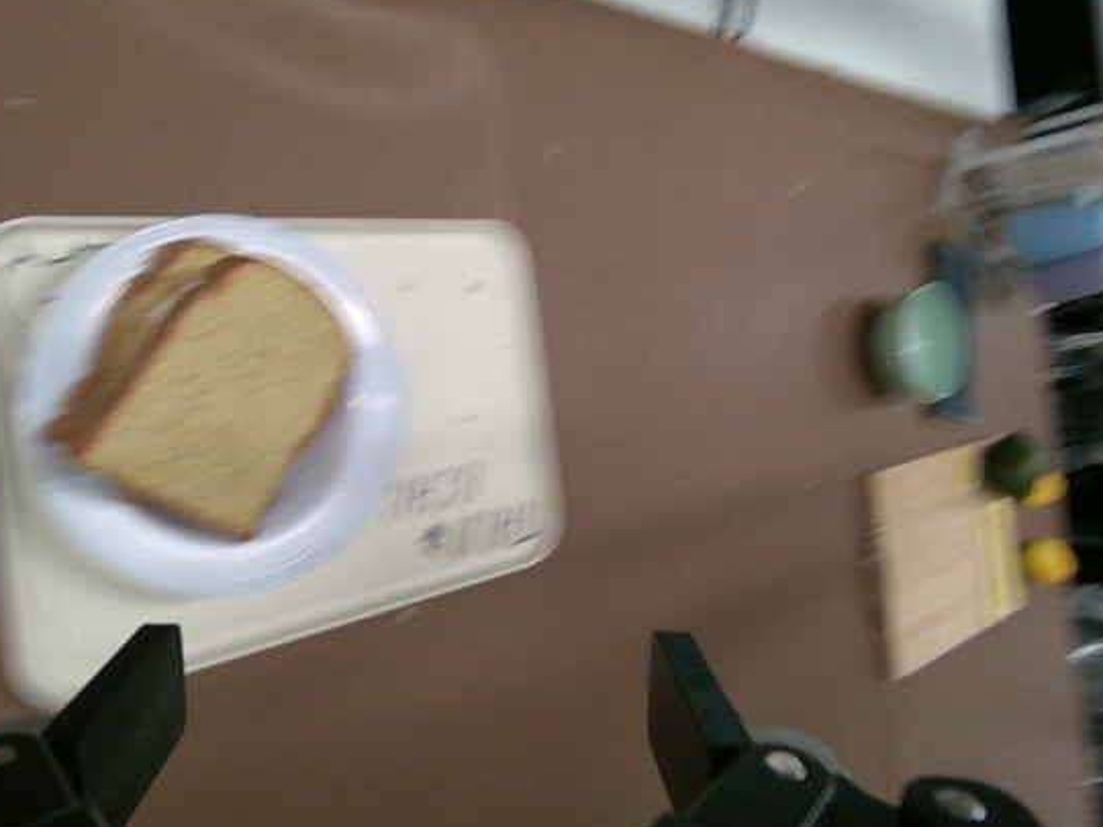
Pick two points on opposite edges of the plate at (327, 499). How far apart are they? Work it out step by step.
True size ≈ 21.7 cm
Opposite edges: (125, 240), (293, 576)
Size in pixels = sqrt((293 - 125)^2 + (576 - 240)^2) = 376 px
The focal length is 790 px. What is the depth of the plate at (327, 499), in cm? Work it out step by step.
Depth = focal length * true size / size in pixels = 790 * 21.7 / 376 = 45.6 cm
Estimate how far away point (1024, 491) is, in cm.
101.8
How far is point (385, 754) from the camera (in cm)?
53.5
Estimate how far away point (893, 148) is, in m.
1.011
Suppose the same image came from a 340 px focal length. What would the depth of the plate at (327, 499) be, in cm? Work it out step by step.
Depth = focal length * true size / size in pixels = 340 * 21.7 / 376 = 19.6 cm
